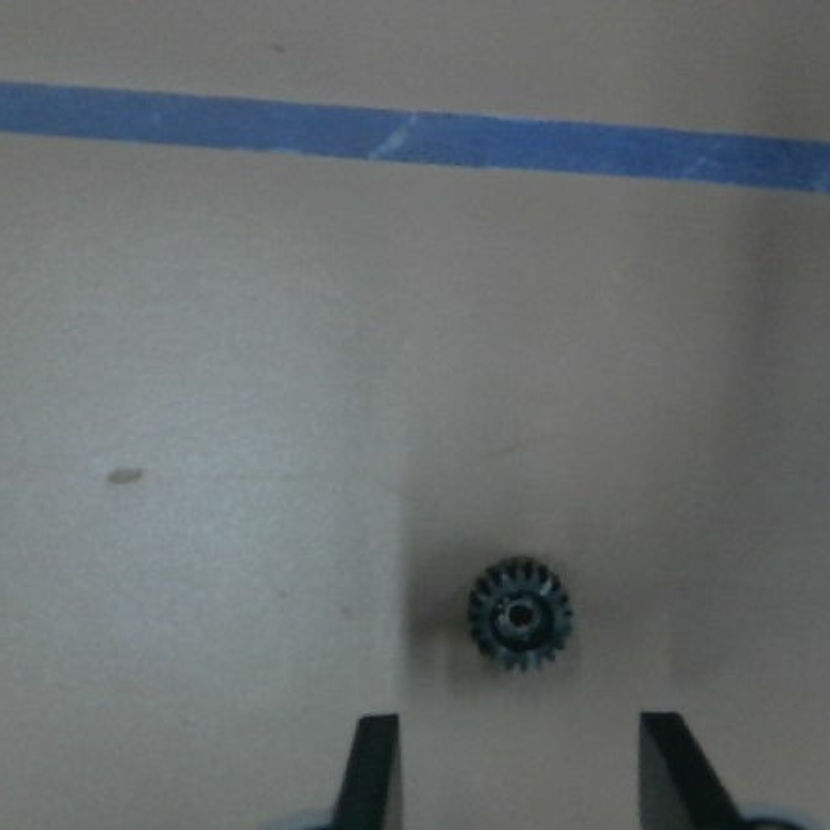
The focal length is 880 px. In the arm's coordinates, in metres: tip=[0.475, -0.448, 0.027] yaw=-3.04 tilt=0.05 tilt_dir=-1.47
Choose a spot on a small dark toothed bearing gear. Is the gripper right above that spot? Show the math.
Small dark toothed bearing gear: pixel (518, 612)
Going straight down, the gripper lands at: (507, 703)
Error right in the image ≈ 0.002 m
Error up in the image ≈ 0.023 m
Image right, in the arm's axes = (cos(yaw), sin(yaw)) = (cos(-3.04), sin(-3.04)) = (-0.995, -0.101)
Image up, in the arm's axes = (-sin(yaw), cos(yaw)) = (0.101, -0.995)
Move = error right * image right + error up * image up = 0.002 * (-0.995, -0.101) + 0.023 * (0.101, -0.995) = (0.000, -0.023) m
New position = tip + move = (0.475, -0.448) + (0.000, -0.023) = (0.475, -0.471) m
Distance to move = sqrt(0.000^2 + (-0.023)^2) = 0.023 m
Lined up (within 0.02 m)? 0.023 >= 0.02, so no
